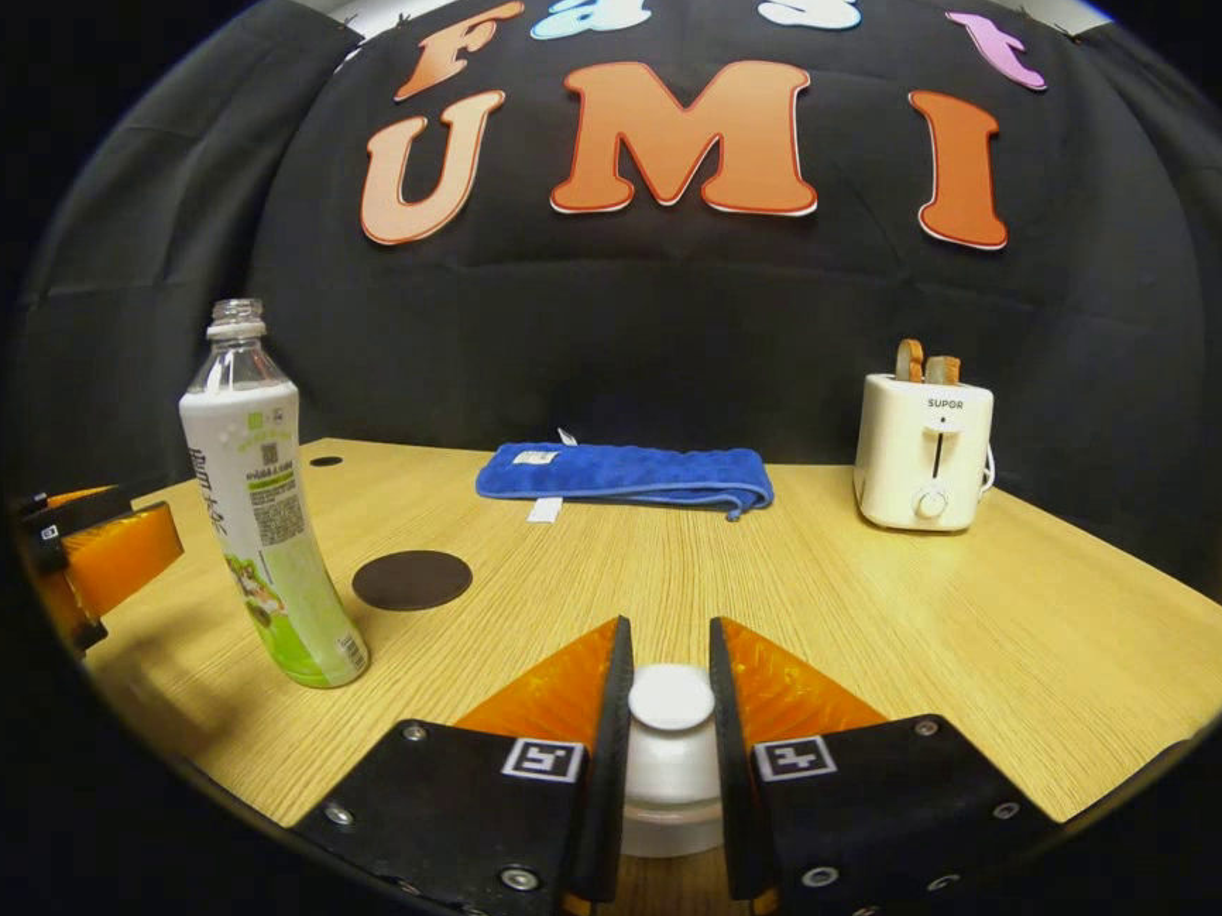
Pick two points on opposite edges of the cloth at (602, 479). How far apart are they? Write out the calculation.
Physical span ≈ 34.8 cm
Opposite edges: (477, 476), (771, 485)
Span in the image = √((771 − 477)² + (485 − 476)²) = 294 px
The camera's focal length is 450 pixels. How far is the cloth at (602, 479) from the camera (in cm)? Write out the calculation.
Depth = focal length × physical span / span in the image = 450 × 34.8 / 294 = 53.3 cm
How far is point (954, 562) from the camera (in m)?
0.33
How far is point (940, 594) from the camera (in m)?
0.28
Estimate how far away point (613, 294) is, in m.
0.59
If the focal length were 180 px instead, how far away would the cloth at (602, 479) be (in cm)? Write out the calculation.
Depth = focal length × physical span / span in the image = 180 × 34.8 / 294 = 21.3 cm
